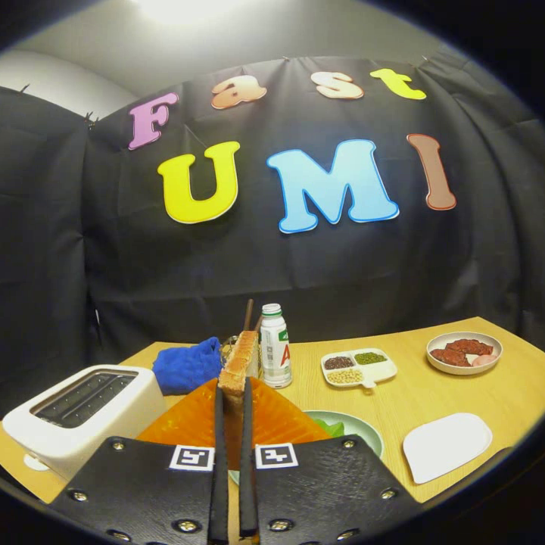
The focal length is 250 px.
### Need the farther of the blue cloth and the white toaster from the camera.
The blue cloth.

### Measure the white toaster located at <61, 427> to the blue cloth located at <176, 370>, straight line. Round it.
14 inches.

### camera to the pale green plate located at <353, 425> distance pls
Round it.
11 inches.

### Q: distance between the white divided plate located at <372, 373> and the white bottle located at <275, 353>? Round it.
9 inches.

